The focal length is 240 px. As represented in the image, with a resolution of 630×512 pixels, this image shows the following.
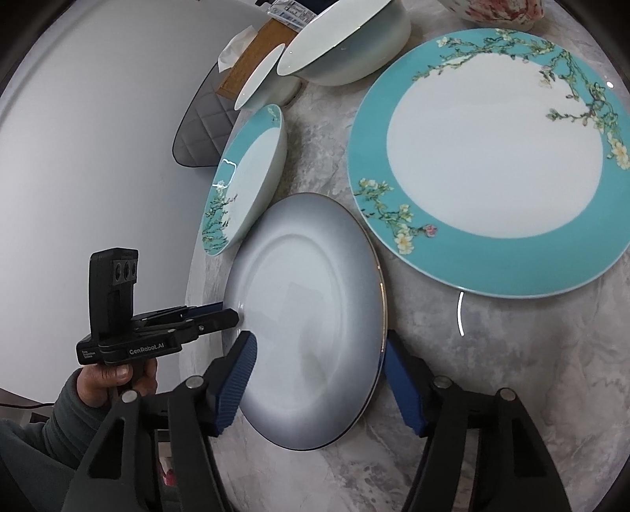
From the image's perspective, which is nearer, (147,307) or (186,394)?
(186,394)

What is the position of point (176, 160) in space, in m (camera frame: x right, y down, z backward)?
(-0.497, -0.403, -0.693)

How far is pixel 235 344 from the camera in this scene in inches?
4.07

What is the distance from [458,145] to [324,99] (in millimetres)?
180

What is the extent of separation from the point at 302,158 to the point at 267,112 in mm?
108

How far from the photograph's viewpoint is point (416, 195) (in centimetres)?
11.5

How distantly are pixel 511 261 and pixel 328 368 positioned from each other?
0.111 meters

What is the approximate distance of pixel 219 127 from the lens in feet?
2.277

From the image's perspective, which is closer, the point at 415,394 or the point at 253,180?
the point at 415,394

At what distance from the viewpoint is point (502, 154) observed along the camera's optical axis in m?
0.081

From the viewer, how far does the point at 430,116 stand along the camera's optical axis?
0.112 m

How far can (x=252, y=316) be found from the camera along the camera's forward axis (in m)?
0.210

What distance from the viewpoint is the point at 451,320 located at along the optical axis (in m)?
0.098

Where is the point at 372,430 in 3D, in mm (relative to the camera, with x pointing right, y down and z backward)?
(32, 90, -114)

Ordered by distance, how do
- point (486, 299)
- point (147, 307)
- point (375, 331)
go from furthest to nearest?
point (147, 307)
point (375, 331)
point (486, 299)

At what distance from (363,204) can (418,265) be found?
49 mm

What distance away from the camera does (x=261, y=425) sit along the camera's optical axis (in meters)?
0.167

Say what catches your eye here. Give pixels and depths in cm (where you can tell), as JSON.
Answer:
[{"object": "floral bowl", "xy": [496, 12]}, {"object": "smaller bowl", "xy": [264, 79], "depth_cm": 20.6}, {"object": "white bowl", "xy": [347, 43]}]
